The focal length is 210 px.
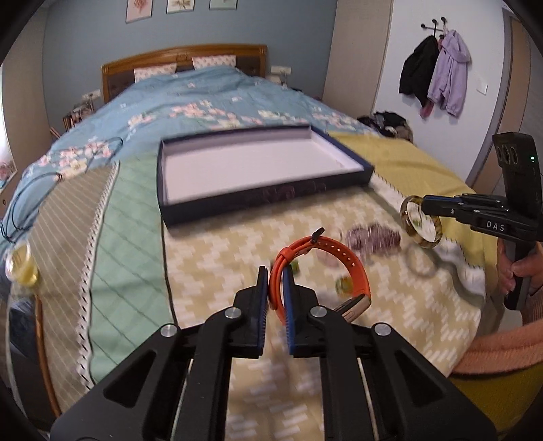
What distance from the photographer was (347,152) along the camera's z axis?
0.34 meters

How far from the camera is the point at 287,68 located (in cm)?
202.7

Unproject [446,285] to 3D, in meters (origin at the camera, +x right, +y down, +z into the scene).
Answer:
(0.198, 0.077, 0.170)

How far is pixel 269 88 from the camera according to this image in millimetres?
1396

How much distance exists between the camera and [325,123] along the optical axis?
2.734ft

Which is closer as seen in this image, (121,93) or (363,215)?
(363,215)

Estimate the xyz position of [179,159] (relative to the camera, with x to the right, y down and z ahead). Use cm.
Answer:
(-15.2, -9.6, 30.5)

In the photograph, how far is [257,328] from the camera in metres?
0.07

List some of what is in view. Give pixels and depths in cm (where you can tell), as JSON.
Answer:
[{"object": "bed cover", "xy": [217, 251], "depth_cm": 18.8}, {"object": "beaded bracelets", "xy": [373, 235]}, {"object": "navy tray", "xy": [258, 203], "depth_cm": 23.9}, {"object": "orange watch band", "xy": [334, 258]}]

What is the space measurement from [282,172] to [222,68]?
6.162 ft

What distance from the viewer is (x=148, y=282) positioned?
0.15 m

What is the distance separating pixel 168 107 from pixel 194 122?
298 mm

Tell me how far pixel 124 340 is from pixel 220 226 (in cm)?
14.6

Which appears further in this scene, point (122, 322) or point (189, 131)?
point (189, 131)

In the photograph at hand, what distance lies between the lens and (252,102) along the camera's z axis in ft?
3.32

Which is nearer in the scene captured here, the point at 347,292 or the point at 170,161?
the point at 347,292

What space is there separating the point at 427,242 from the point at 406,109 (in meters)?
1.88

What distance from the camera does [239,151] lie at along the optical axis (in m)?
0.34
